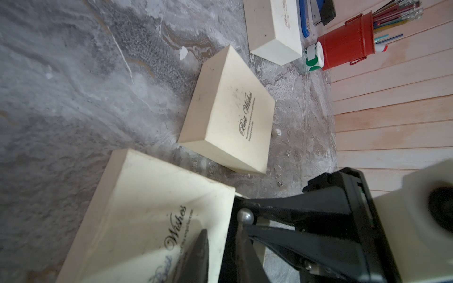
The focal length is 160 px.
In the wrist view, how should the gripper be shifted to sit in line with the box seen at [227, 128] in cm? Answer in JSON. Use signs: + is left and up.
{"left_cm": -0.4, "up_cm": 4.5}

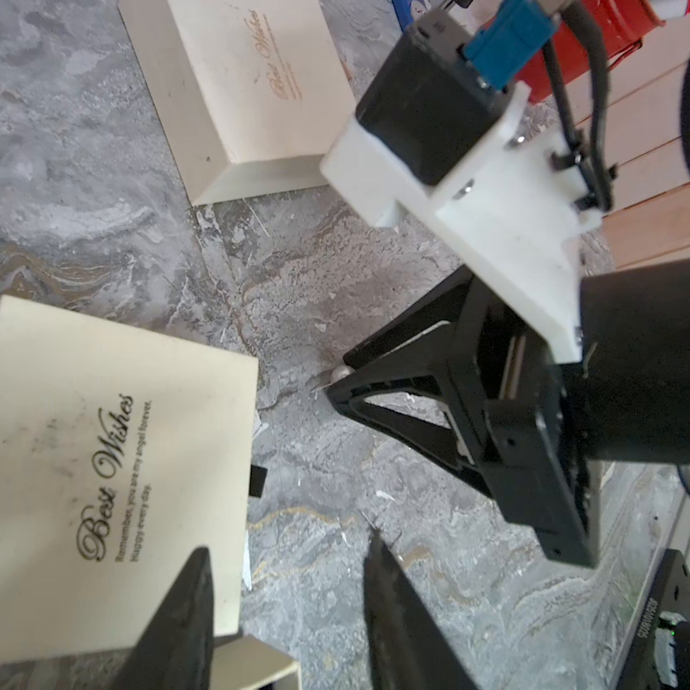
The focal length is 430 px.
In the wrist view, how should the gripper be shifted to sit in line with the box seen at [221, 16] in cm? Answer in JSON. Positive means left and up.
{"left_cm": 2.8, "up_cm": 11.1}

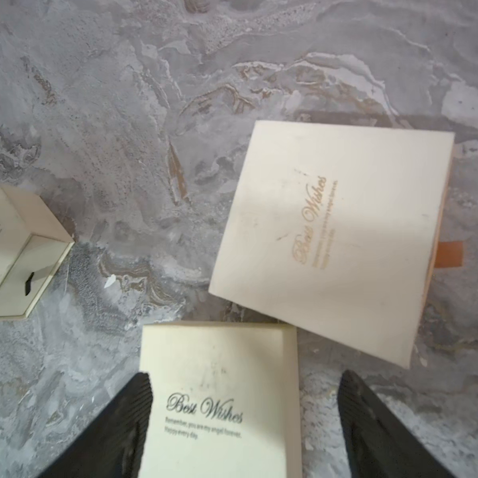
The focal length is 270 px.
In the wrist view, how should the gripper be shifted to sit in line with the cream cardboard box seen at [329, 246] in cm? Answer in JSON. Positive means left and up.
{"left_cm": -3.8, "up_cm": 2.8}

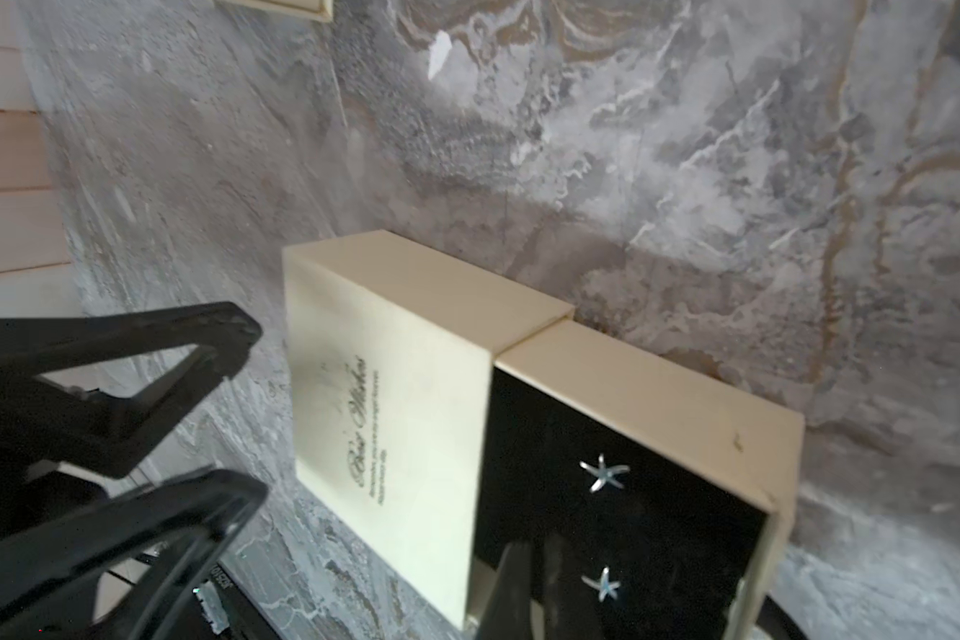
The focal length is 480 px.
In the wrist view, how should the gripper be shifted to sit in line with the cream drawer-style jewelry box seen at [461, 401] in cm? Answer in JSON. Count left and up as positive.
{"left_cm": 1.9, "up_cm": 2.0}

